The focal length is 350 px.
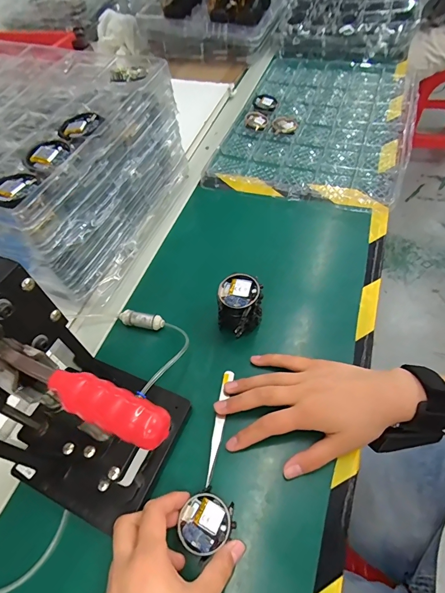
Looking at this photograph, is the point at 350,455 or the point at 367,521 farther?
the point at 367,521

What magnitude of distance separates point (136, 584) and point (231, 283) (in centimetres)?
26.9

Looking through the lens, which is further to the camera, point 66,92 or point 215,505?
point 66,92

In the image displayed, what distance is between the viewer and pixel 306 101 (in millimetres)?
722

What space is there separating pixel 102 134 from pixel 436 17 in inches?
63.34

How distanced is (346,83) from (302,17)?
0.300 metres

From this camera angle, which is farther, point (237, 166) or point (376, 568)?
point (237, 166)

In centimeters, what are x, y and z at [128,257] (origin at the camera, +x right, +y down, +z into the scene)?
(-13.3, -5.6, 49.9)

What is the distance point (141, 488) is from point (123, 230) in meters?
0.301

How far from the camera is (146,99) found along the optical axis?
1.467 feet

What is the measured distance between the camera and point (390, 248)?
1.474m

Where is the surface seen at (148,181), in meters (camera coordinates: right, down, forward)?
(-0.102, -0.158, 0.483)

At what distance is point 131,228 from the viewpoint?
0.474 meters

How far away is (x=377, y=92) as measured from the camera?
0.698 m

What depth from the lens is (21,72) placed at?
493 mm

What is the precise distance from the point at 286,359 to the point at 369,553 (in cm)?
33.0

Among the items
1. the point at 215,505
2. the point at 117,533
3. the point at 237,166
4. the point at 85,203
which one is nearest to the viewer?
the point at 117,533

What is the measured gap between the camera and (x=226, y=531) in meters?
0.298

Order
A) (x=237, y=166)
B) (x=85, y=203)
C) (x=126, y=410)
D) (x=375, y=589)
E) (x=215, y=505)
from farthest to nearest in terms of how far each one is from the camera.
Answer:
(x=237, y=166), (x=375, y=589), (x=85, y=203), (x=215, y=505), (x=126, y=410)

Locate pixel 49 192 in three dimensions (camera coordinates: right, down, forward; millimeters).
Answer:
(-168, -101, 341)

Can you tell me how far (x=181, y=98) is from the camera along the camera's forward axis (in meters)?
0.748

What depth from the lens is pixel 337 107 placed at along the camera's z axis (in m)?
0.692

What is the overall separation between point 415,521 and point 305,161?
55.1cm
